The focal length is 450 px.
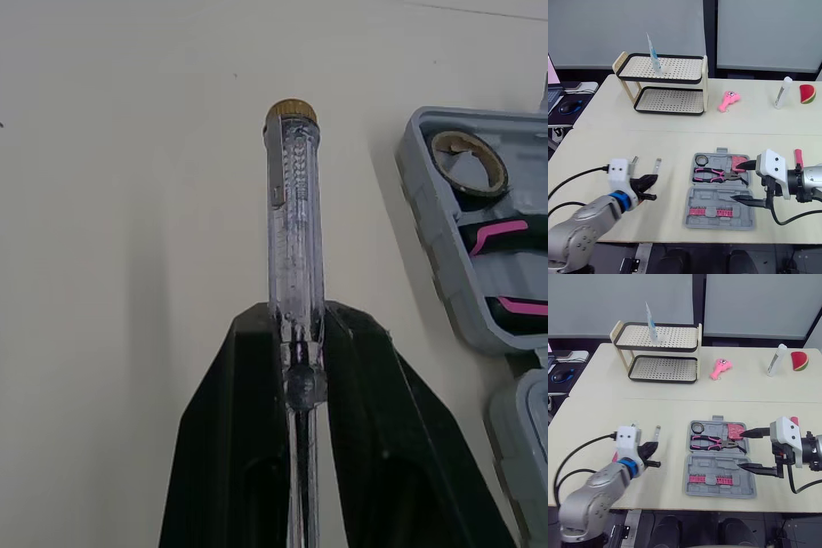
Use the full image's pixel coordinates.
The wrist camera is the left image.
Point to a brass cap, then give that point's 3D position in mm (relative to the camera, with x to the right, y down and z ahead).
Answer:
(293, 111), at (4, -37, 104)

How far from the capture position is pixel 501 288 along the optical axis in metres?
0.188

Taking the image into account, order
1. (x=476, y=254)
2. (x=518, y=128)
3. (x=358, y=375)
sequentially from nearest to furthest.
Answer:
(x=358, y=375) → (x=476, y=254) → (x=518, y=128)

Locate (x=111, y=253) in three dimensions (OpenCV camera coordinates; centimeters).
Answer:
(-6.2, -0.8, 17.0)

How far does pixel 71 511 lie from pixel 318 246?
4.26 inches

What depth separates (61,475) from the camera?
0.439ft

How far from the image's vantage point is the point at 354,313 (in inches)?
3.54

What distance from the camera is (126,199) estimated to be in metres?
0.183

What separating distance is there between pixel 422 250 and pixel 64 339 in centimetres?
14.8

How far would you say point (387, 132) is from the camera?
233 mm

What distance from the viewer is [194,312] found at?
16.7 cm

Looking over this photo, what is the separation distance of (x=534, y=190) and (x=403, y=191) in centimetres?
6.7

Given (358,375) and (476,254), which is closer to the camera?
(358,375)

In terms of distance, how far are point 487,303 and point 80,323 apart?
0.491 feet

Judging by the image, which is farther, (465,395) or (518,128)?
(518,128)

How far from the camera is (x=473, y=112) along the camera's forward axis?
0.220 metres

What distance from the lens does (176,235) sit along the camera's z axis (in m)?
0.180

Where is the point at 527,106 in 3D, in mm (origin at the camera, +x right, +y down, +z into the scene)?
(153, -101, 273)
